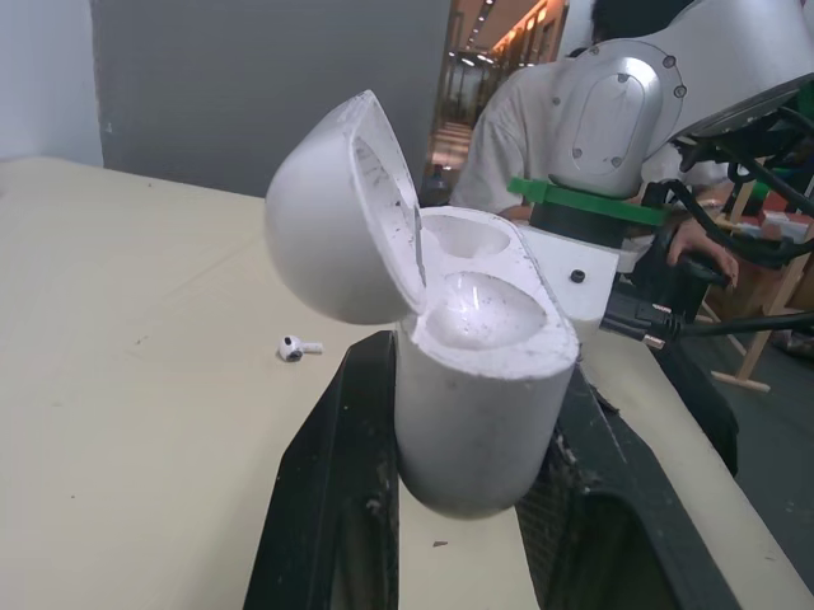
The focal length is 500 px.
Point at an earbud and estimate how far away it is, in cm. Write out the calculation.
Position in the image: (293, 348)
Endpoints: (279, 348), (322, 348)
Apparent size = 322 - 279 = 43 px
Physical size ≈ 2.8 cm
Depth = focal length * physical size / apparent size = 500 * 2.8 / 43 = 32.6 cm
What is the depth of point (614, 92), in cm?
21.9
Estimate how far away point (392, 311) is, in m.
0.06
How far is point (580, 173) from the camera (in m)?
0.23
